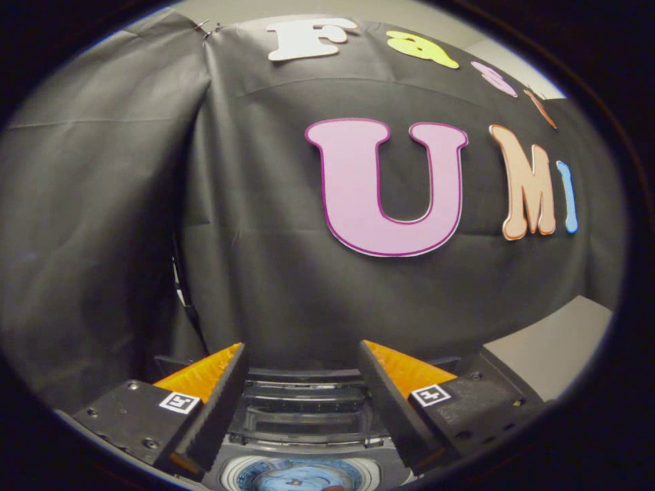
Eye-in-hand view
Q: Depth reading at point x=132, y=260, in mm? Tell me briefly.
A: The camera is separated from point x=132, y=260 by 266 mm.
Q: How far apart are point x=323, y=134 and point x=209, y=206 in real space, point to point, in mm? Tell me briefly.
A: Between point x=323, y=134 and point x=209, y=206, the distance is 264 mm.
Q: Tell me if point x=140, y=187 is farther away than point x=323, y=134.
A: no
